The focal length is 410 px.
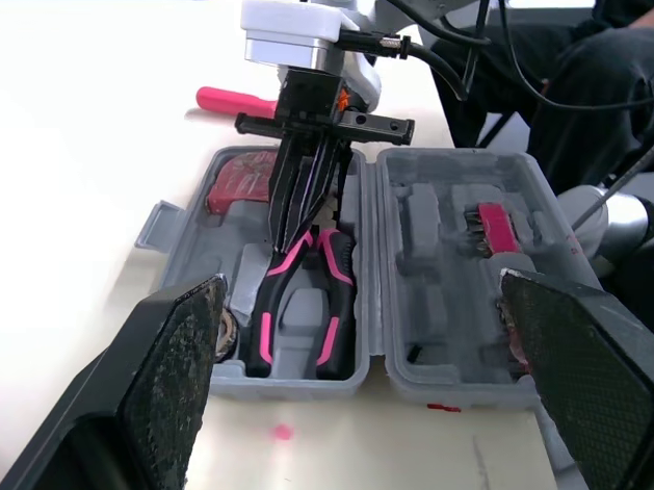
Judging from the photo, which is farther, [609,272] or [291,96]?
[609,272]

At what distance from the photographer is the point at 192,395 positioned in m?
0.078

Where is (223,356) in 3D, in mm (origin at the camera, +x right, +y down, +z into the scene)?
(-52, 55, 204)

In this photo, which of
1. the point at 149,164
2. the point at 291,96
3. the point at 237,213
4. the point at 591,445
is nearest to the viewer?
the point at 591,445

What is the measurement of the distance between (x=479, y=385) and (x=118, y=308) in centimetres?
20.1

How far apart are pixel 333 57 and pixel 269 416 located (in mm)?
174

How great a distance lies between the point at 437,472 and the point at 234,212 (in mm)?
192

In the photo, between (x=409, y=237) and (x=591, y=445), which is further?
(x=409, y=237)

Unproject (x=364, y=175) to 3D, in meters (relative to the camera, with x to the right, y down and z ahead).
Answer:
(0.027, -0.050, 0.293)

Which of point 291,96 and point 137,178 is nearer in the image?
point 291,96

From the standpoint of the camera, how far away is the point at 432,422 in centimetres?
19.1

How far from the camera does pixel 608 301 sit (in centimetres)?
7.2

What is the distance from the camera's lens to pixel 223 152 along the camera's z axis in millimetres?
321

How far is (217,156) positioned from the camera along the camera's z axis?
31.8cm

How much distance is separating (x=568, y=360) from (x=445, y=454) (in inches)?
5.08

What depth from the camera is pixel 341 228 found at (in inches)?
10.39

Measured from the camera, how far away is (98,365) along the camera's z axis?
61mm

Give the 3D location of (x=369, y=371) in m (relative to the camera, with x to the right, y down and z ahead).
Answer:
(0.022, 0.064, 0.208)

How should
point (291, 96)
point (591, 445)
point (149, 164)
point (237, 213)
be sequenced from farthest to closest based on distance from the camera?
point (149, 164) → point (237, 213) → point (291, 96) → point (591, 445)

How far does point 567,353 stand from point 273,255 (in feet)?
0.617

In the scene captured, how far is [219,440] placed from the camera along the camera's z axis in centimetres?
18.7

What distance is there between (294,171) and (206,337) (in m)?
0.171

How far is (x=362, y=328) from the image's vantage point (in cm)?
20.6
